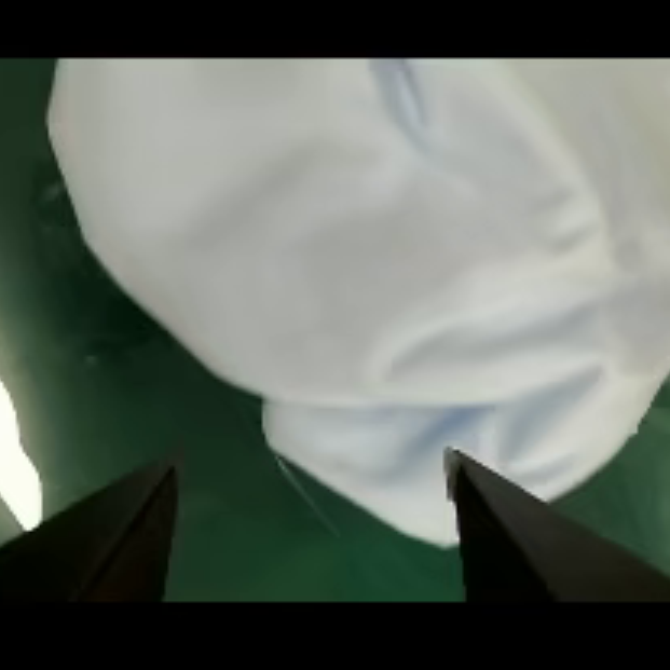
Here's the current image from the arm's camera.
[request] Compare the depth of the surface at <606, 522> and the surface at <95, 474>. Which is farther?
[reply] the surface at <606, 522>
[request] Estimate how far the surface at <606, 522> lies from the surface at <237, 477> in the physical scene. Answer in cm. Round it. Spell it out.
[reply] eighteen centimetres
[request] Estimate how far the surface at <244, 451> lies from the surface at <448, 558> in the physical scene. Answer in cm. Round it. Spell it out.
[reply] eleven centimetres
[request] Estimate the camera's range to the surface at <244, 451>. Answer in cm. Round it. Spell it out.
[reply] thirty-one centimetres
